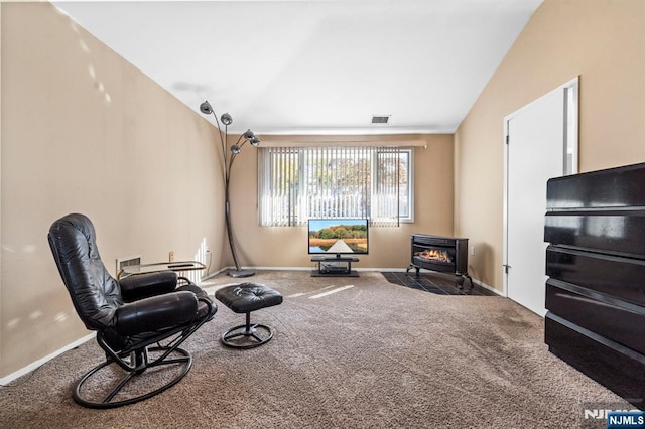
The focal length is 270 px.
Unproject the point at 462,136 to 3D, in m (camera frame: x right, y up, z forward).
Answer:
(2.26, 1.26, 4.40)

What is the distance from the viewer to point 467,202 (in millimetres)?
4211

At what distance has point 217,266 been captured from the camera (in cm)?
448

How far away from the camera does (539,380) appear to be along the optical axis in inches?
64.4

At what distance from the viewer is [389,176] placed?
4.68 m

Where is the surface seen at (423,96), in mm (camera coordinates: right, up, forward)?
(1432, 1674, 3842)

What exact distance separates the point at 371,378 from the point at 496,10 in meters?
3.47

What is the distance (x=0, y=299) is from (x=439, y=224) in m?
5.00

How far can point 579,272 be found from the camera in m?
1.72

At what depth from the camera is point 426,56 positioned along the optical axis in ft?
10.5

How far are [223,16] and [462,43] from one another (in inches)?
99.6

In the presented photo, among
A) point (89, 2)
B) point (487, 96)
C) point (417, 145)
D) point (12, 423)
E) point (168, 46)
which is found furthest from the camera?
point (417, 145)

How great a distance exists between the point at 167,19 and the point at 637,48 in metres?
3.54

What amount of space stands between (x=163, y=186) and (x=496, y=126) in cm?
412

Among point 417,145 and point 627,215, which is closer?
point 627,215

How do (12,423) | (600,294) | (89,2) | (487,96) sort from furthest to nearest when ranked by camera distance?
(487,96)
(89,2)
(600,294)
(12,423)

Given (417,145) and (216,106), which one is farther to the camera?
(417,145)

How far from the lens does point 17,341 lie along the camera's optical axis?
66.6 inches

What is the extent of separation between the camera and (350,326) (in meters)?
2.41

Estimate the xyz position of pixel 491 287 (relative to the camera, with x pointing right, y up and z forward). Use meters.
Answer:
(2.19, -0.95, 3.53)

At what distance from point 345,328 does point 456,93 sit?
3.46 meters

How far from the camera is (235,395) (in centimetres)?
150
